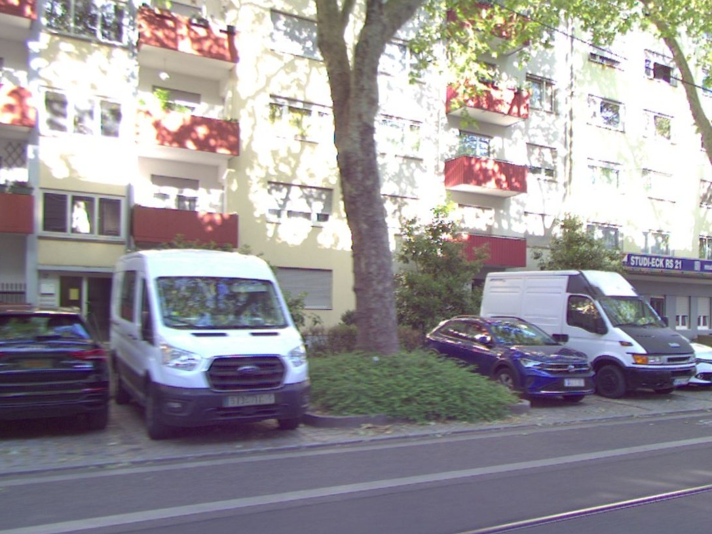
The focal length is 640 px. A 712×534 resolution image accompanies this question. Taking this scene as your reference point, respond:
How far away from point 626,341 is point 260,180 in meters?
13.2

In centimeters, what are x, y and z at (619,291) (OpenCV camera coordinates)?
(557, 50, 1337)

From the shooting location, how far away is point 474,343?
40.5ft

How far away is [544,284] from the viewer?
14158 millimetres

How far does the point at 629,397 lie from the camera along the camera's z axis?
11867 millimetres

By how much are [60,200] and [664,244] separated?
1057 inches

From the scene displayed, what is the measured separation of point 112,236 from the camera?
63.8 feet

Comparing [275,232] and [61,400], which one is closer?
[61,400]

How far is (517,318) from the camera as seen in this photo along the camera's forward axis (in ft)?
42.3

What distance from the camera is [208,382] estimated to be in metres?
7.56

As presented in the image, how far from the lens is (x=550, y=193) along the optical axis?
91.4ft

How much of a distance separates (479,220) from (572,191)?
538 cm

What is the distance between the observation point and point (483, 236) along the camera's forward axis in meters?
24.4

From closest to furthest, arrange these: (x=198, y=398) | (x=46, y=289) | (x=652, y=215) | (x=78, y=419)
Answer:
(x=198, y=398) < (x=78, y=419) < (x=46, y=289) < (x=652, y=215)

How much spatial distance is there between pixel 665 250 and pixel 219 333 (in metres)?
29.2

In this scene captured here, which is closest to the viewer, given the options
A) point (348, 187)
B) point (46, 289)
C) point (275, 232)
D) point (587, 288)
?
point (348, 187)

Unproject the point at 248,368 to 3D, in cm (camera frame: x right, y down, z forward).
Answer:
(-127, 117, 769)

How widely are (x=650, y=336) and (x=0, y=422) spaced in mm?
11104

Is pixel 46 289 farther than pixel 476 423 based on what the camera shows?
Yes

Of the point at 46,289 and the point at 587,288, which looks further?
the point at 46,289

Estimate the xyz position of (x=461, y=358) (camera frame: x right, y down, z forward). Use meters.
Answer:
(1.88, 1.55, 11.29)

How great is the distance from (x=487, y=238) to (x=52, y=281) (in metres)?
14.9

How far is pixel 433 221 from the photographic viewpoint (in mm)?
21316
